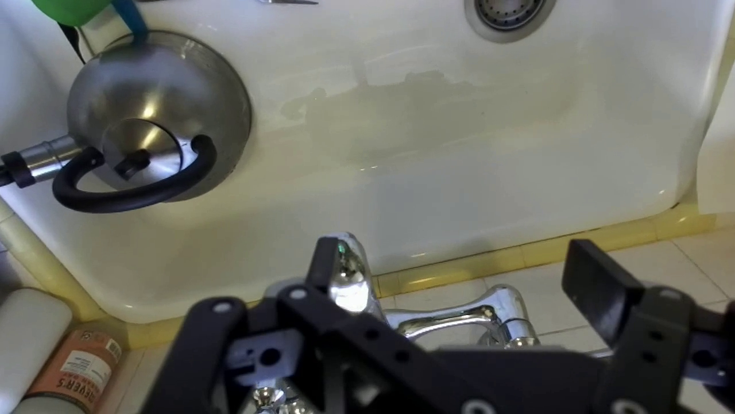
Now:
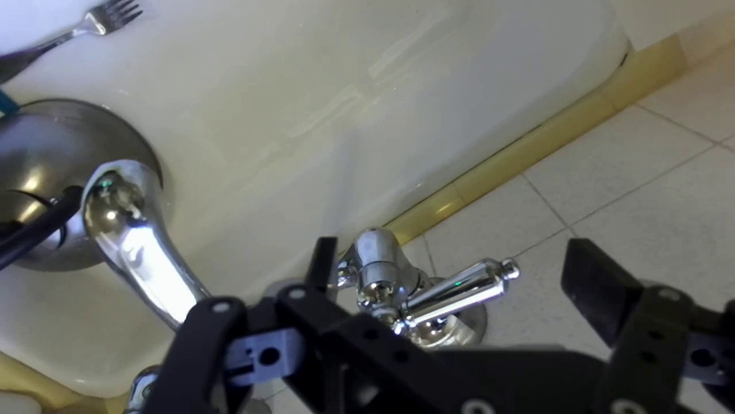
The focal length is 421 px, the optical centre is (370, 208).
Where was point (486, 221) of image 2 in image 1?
[542, 288]
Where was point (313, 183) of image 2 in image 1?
[381, 193]
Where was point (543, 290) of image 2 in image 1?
hidden
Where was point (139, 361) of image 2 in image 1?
[178, 301]
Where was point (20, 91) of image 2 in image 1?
[158, 16]
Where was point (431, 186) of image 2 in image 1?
[500, 242]
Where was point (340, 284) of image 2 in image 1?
[473, 319]
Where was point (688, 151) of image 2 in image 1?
[707, 294]
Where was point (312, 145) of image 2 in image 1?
[391, 161]
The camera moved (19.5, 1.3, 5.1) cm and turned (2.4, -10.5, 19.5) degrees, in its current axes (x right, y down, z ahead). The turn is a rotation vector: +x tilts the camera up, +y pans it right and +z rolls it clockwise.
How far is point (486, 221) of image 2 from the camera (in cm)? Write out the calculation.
Match in image 1: (542, 288)
Lens distortion: small
Corrected for the turn = (542, 288) rotated by (-2.4, 10.5, -19.5) degrees = (663, 232)
Parallax in x = 663 − 486 = 177 px
Pixels from centre = 663 − 370 = 293 px
Depth = (focal length × move right − pixels from centre × move ahead) / parallax = (421 × 19.5 − 293 × 5.1) / 177 = (8209.5 − 1494.3) / 177 = 6715.2 / 177 = 37.9 cm
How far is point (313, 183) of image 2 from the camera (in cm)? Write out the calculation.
Match in image 1: (381, 193)
Lens distortion: small
Corrected for the turn = (381, 193) rotated by (-2.4, 10.5, -19.5) degrees = (455, 194)
Parallax in x = 455 − 313 = 142 px
Pixels from centre = 455 − 370 = 85 px
Depth = (focal length × move right − pixels from centre × move ahead) / parallax = (421 × 19.5 − 85 × 5.1) / 142 = (8209.5 − 433.5) / 142 = 7776 / 142 = 54.8 cm
